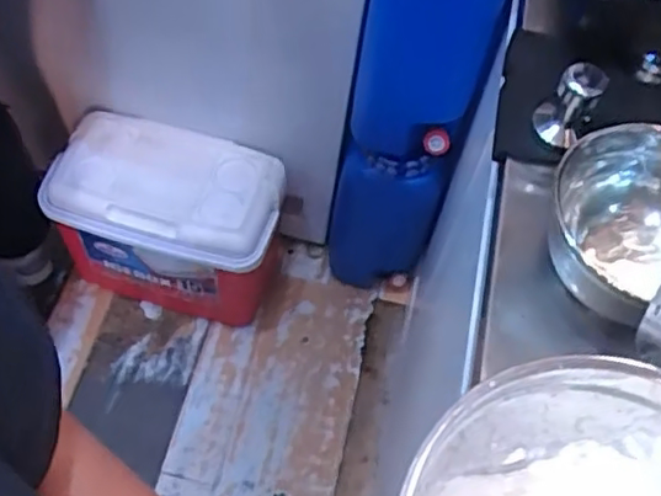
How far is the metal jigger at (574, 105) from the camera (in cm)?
71.3
